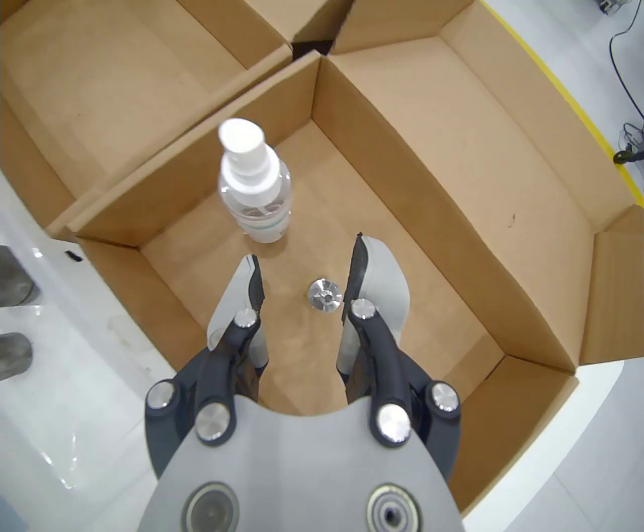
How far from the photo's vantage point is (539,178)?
0.234 metres

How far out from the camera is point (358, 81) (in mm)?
170

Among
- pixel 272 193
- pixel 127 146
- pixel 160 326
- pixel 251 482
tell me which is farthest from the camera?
pixel 127 146

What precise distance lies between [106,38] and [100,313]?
26.9cm

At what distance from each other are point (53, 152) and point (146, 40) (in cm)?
14.1

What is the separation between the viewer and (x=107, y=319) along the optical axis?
0.656 feet

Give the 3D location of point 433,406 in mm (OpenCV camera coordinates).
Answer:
(34, 42, 65)

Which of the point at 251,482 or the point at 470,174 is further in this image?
the point at 470,174

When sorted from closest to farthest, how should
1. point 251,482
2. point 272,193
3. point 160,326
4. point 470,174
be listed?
point 251,482 < point 272,193 < point 160,326 < point 470,174

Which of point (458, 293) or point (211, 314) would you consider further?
point (458, 293)

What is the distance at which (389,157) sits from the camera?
18.8cm

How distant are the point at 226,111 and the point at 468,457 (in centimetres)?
31.6

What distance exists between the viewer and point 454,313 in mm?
231

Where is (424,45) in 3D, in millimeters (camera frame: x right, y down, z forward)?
(115, -220, 234)

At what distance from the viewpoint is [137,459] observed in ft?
0.632

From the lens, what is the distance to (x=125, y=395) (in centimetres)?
19.6

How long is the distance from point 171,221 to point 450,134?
0.818 ft

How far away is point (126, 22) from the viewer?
0.714 feet

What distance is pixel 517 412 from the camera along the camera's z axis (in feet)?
0.590

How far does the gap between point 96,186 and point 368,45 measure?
0.227m

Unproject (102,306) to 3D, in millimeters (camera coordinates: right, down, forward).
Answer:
(-183, 43, 200)

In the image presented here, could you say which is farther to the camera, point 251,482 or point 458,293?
point 458,293

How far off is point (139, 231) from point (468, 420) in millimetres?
327
